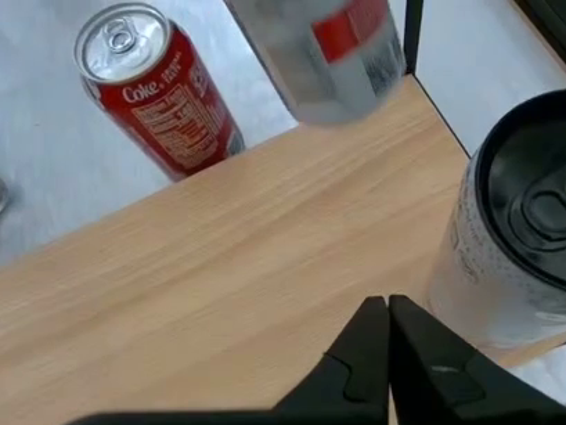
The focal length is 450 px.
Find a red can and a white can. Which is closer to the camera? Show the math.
Red can: at (147, 82), depth ≈ 23.5 cm
White can: at (325, 46), depth ≈ 16.5 cm
Depths: 16.5 < 23.5
Answer: white can
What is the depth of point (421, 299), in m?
0.258
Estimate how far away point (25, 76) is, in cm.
39.5
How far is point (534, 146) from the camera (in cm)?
11.8
